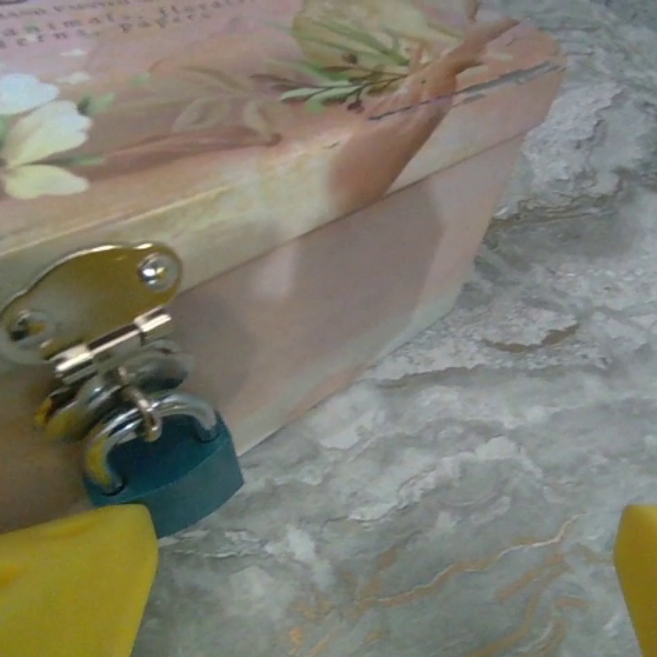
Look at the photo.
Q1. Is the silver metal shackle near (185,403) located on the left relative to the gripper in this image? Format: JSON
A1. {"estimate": true}

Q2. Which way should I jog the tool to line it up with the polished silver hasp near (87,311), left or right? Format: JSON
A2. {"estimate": "left"}

